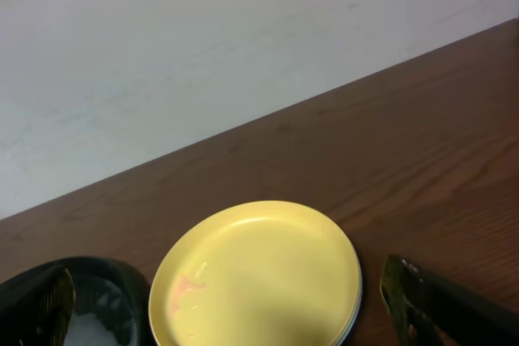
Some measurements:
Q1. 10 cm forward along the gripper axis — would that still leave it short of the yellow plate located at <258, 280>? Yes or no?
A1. yes

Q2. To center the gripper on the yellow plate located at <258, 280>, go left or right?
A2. Hmm, right.

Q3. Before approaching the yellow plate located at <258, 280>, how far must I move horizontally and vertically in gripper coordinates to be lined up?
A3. Go 3.6 cm right and 14.3 cm down.

